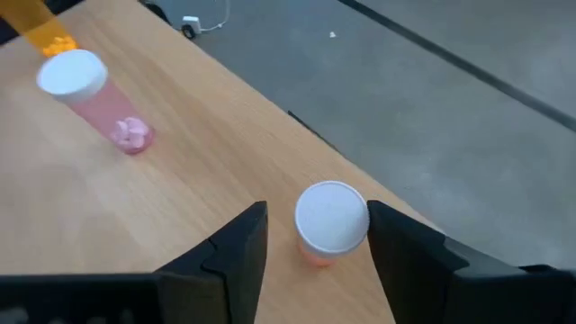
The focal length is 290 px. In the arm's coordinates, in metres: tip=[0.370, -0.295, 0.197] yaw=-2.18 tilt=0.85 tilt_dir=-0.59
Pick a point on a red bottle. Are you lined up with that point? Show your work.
Red bottle: at (330, 221)
Going straight down, the gripper lands at: (321, 211)
Error right in the image ≈ 0.002 m
Error up in the image ≈ -0.007 m
Image right, in the arm's axes = (cos(yaw), sin(yaw)) = (cos(-2.18), sin(-2.18)) = (-0.572, -0.820)
Image up, in the arm's axes = (-sin(yaw), cos(yaw)) = (0.820, -0.572)
Move = error right * image right + error up * image up = 0.002 * (-0.572, -0.820) + (-0.007) * (0.820, -0.572) = (-0.007, 0.002) m
Goal = tip + move = (0.370, -0.295) + (-0.007, 0.002) = (0.363, -0.293) m
Distance to move = sqrt((-0.007)^2 + 0.002^2) = 0.007 m
Lined up (within 0.02 m)? 0.007 < 0.02, so yes
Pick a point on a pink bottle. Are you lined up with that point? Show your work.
Pink bottle: at (91, 94)
Going straight down, the gripper lands at: (321, 211)
Error right in the image ≈ -0.101 m
Error up in the image ≈ 0.052 m
Image right, in the arm's axes = (cos(yaw), sin(yaw)) = (cos(-2.18), sin(-2.18)) = (-0.572, -0.820)
Image up, in the arm's axes = (-sin(yaw), cos(yaw)) = (0.820, -0.572)
Move = error right * image right + error up * image up = -0.101 * (-0.572, -0.820) + 0.052 * (0.820, -0.572) = (0.100, 0.053) m
Goal = tip + move = (0.370, -0.295) + (0.100, 0.053) = (0.470, -0.242) m
Distance to move = sqrt(0.100^2 + 0.053^2) = 0.113 m
Lined up (within 0.02 m)? 0.113 >= 0.02, so no
